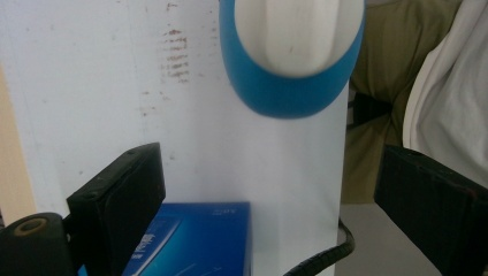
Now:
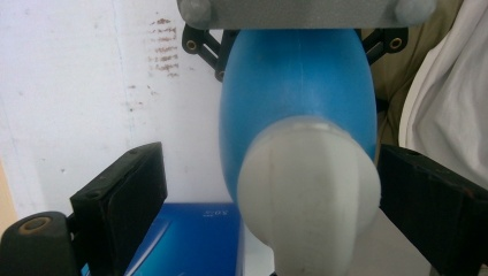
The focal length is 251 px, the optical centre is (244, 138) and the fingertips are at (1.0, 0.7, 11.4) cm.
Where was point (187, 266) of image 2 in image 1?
[197, 259]
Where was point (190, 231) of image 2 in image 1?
[200, 228]
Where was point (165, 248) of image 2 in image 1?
[175, 246]
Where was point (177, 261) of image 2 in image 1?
[187, 258]
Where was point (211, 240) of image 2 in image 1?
[220, 236]
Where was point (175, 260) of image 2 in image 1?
[186, 254]
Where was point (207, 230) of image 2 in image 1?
[216, 227]
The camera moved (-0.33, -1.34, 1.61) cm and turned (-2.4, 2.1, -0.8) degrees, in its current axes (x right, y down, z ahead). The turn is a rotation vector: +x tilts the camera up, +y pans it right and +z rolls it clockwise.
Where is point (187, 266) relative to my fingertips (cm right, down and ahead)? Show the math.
In image 1: (197, 259)
Lens distortion: small
With the camera's turn undone = (197, 259) rotated by (2.4, -2.1, 0.8) degrees = (187, 246)
Parallax in y = 246 - 266 = -20 px
Pixels from centre = 246 - 138 = 108 px
Depth = (focal length * move down - pixels from centre * move ahead) / parallax = (251 * (-1.34) - 108 * 1.61) / (-20) = (-336.34 - 173.88) / (-20) = -510.22 / (-20) = 25.5 cm
Right of the camera = (x - centre x) * depth / focal length = (187 - 244) * 25.5 / 251 = -5.8 cm
Down from the camera = (y - centre y) * depth / focal length = (266 - 138) * 25.5 / 251 = 13.0 cm
Offset = (right, down, depth) - fingertips = (-5.8, 13.0, 25.5) - (1.0, 0.7, 11.4) = (-6.8, 12.3, 14.1) cm
If I closed now, would that point be between the fingertips? no
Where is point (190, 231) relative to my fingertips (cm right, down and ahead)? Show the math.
In image 1: (200, 228)
Lens distortion: small
With the camera's turn undone = (200, 228) rotated by (2.4, -2.1, 0.8) degrees = (190, 216)
Parallax in y = 216 - 231 = -15 px
Pixels from centre = 216 - 138 = 78 px
Depth = (focal length * move down - pixels from centre * move ahead) / parallax = (251 * (-1.34) - 78 * 1.61) / (-15) = (-336.34 - 125.58) / (-15) = -461.92 / (-15) = 30.8 cm
Right of the camera = (x - centre x) * depth / focal length = (190 - 244) * 30.8 / 251 = -6.6 cm
Down from the camera = (y - centre y) * depth / focal length = (231 - 138) * 30.8 / 251 = 11.4 cm
Offset = (right, down, depth) - fingertips = (-6.6, 11.4, 30.8) - (1.0, 0.7, 11.4) = (-7.6, 10.7, 19.4) cm
If I closed now, would that point be between the fingertips? no
